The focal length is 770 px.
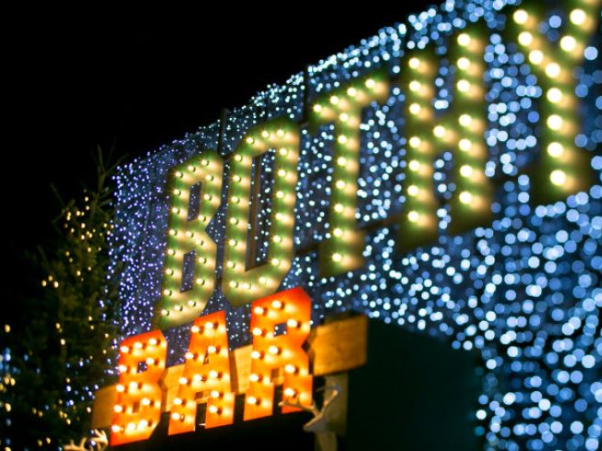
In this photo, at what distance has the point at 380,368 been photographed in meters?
4.36

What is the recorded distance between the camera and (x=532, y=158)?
14.9 feet

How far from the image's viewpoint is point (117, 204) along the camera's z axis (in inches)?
334

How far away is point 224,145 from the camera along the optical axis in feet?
23.7

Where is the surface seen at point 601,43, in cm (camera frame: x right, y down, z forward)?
(176, -107, 447)

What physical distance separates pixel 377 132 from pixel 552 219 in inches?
70.5

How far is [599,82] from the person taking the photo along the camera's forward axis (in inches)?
173

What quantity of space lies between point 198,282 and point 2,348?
8.84 feet

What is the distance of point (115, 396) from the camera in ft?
21.6

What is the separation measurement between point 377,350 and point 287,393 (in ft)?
2.79

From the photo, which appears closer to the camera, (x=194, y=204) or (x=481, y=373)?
(x=481, y=373)

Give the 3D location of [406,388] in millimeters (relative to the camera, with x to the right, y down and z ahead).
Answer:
(607, 939, 4416)

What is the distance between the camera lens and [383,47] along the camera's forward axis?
5920 mm

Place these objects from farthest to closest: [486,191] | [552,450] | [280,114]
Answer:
[280,114] → [486,191] → [552,450]

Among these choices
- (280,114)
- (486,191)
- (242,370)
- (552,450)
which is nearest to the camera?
(552,450)

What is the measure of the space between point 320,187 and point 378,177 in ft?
2.22

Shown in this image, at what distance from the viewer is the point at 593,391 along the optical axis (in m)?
3.90

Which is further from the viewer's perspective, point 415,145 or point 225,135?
point 225,135

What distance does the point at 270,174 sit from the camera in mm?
6724

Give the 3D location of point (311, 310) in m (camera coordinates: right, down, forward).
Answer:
(0.08, 0.63, 5.74)

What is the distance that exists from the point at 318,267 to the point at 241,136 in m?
1.77

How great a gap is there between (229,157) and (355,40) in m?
1.72
